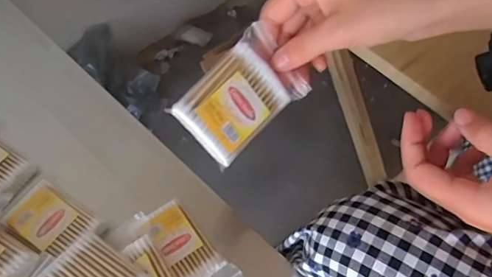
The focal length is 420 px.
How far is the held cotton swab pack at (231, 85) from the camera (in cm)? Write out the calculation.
Opposite edges: (186, 130), (277, 44)
Actual span ≈ 8.8 cm
Apparent span = √((277 - 186)² + (130 - 44)²) = 125 px
Distance from the camera = focal length · actual span / apparent span = 420 · 8.8 / 125 = 29.6 cm
